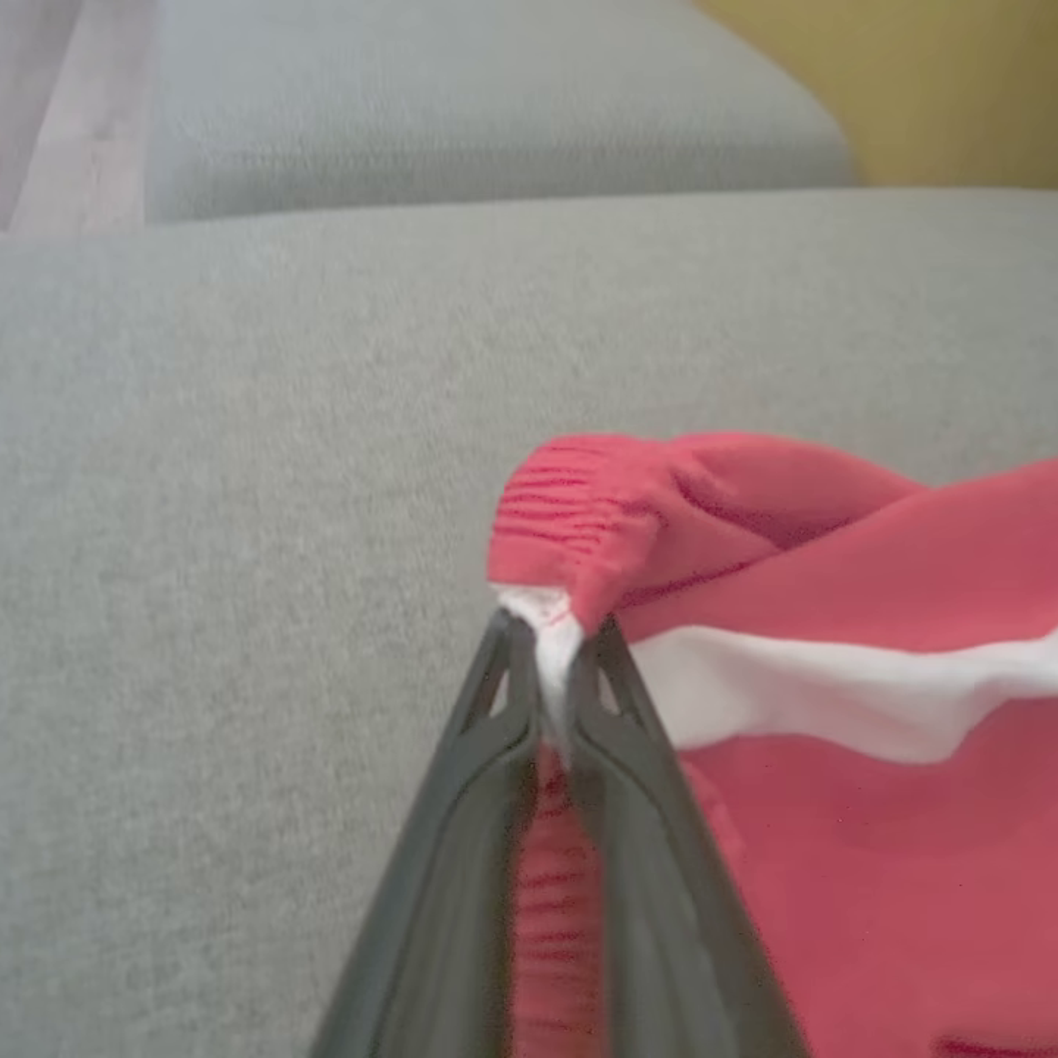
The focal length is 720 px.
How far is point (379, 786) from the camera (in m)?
0.15
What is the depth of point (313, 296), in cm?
27.2
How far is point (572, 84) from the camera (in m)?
0.52
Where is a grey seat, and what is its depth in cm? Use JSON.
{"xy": [332, 100], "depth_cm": 47.1}
